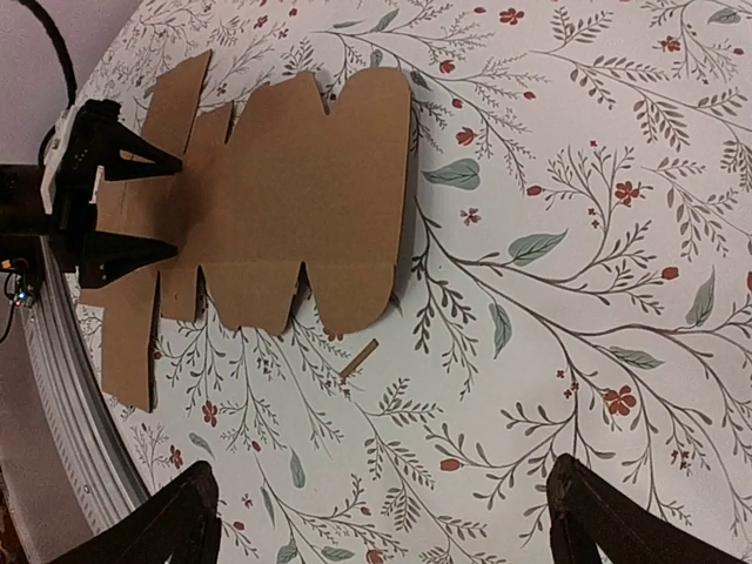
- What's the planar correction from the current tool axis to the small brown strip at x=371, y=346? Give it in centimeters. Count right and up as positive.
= (-0.4, -4.0)
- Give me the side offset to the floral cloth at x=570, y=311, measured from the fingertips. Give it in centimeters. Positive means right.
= 9.5
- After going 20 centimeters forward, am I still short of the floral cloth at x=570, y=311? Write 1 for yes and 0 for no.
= 0
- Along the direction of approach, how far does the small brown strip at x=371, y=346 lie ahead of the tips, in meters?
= 0.125
